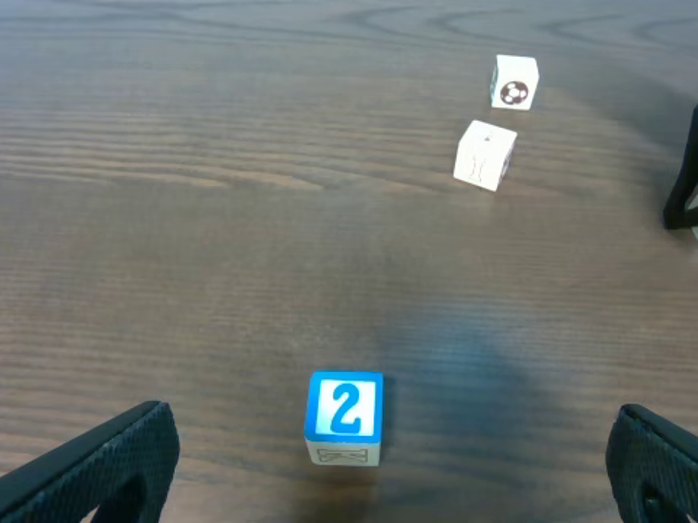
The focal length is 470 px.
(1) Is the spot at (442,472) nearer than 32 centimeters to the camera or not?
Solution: Yep
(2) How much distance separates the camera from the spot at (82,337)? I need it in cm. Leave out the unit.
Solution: 24.9
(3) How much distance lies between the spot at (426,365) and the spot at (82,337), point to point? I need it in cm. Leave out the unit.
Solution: 17.4
